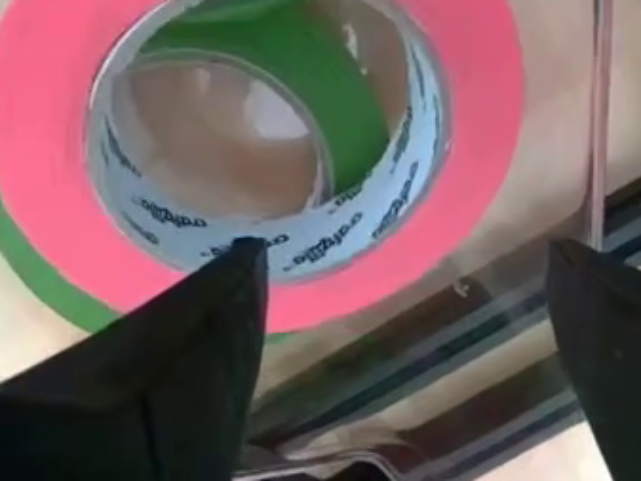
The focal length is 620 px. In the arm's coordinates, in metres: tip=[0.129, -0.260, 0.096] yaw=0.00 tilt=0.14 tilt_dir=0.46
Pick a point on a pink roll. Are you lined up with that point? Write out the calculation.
Pink roll: pixel (257, 101)
Where the gripper would land: (358, 150)
Error right in the image ≈ -0.030 m
Error up in the image ≈ 0.012 m
Image right, in the arm's axes = (cos(yaw), sin(yaw)) = (cos(0.00), sin(0.00)) = (1.000, 0.000)
Image up, in the arm's axes = (-sin(yaw), cos(yaw)) = (0.000, 1.000)
Move = error right × image right + error up × image up = -0.030 × (1.000, 0.000) + 0.012 × (0.000, 1.000) = (-0.030, 0.012) m
Target = tip + move = (0.129, -0.260) + (-0.030, 0.012) = (0.099, -0.248) m
Distance to move = √((-0.030)² + 0.012²) = 0.032 m
Lined up (within 0.02 m)? 0.032 ≥ 0.02, so no
